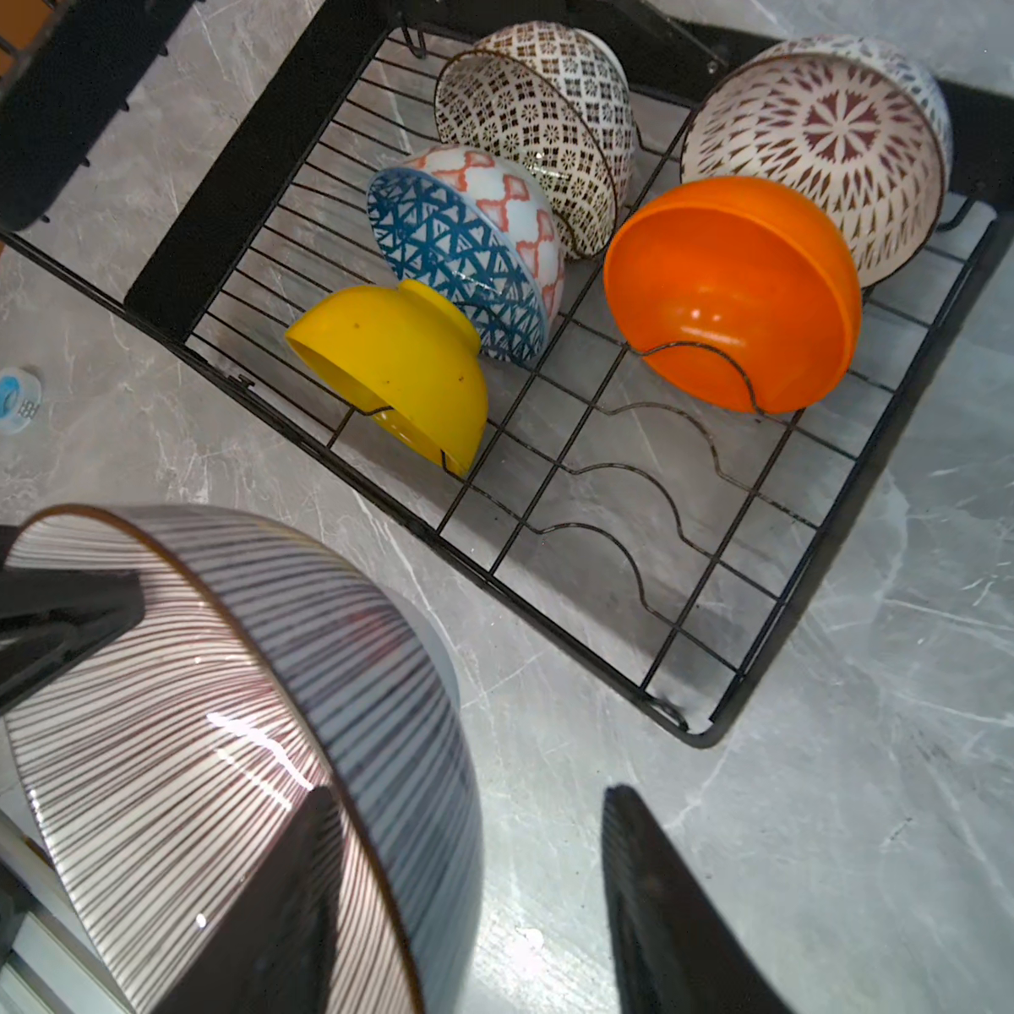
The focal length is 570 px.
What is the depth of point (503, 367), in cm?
35.1
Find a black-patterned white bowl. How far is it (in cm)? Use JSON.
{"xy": [329, 670], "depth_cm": 8.3}
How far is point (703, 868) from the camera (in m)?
0.264
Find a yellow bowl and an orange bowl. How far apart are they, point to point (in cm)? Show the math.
Yellow bowl: at (391, 343), depth ≈ 25.2 cm
Orange bowl: at (729, 269), depth ≈ 26.8 cm
Difference across the image ≈ 16.1 cm
Depth difference = 26.8 − 25.2 = 1.6 cm
Total distance = √(difference across the image² + depth difference²) = √(16.1² + 1.6²) = 16.2 cm
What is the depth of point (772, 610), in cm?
27.4
